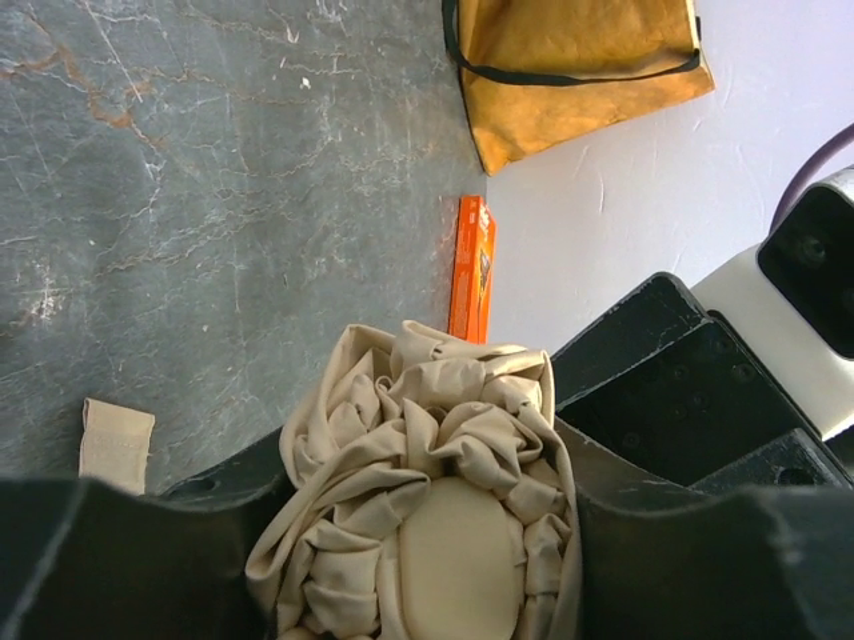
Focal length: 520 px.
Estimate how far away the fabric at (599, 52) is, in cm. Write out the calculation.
True span ≈ 24.2 cm
Edges: (463, 88), (697, 27)
Apparent span = √((697 − 463)² + (88 − 27)²) = 242 px
Distance = focal length × true span ÷ apparent span = 520 × 24.2 ÷ 242 = 52.0 cm
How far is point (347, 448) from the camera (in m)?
0.082
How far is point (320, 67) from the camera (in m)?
0.308
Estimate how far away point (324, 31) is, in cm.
31.1
